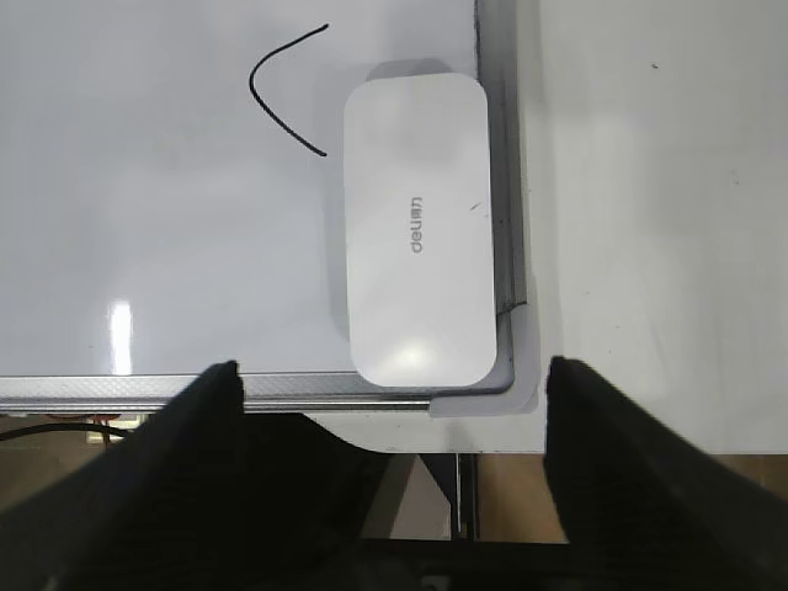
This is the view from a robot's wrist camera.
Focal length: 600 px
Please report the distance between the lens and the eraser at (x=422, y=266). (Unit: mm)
approx. 240 mm
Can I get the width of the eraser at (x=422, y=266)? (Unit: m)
approx. 0.059 m
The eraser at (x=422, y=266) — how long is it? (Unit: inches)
approx. 5.1 in
